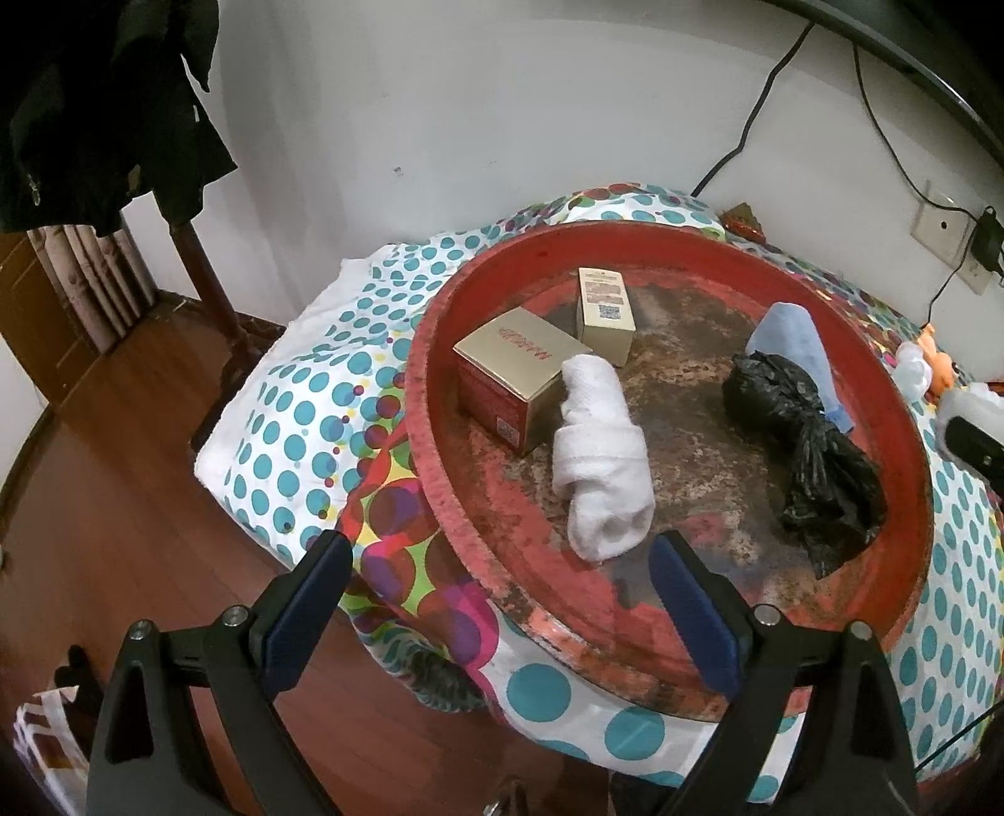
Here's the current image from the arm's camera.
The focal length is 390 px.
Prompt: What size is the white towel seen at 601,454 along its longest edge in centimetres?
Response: 7.9 cm

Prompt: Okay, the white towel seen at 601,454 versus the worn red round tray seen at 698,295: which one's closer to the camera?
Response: The white towel

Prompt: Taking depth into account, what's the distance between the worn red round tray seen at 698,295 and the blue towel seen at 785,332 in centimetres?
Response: 9.5 cm

